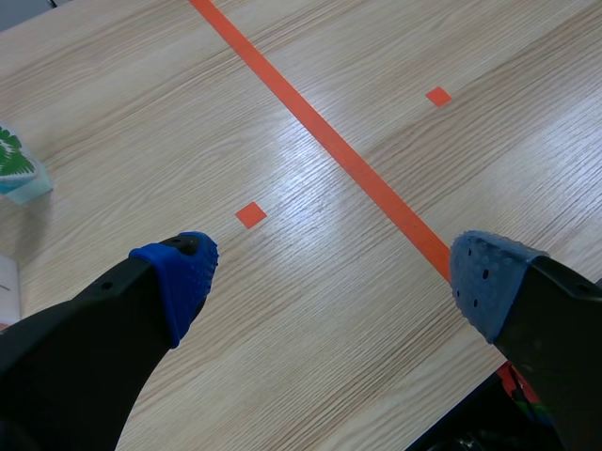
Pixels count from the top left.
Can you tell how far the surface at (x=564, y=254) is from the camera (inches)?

Its depth is about 11 in.

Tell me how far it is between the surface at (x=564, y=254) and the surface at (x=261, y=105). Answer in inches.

About 12 in, straight-line.

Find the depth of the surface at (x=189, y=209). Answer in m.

0.33 m, roughly.

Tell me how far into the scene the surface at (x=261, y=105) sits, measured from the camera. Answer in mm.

Depth: 369 mm.

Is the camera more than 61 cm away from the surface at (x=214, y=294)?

no

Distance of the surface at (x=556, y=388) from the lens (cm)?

That's 8 cm.

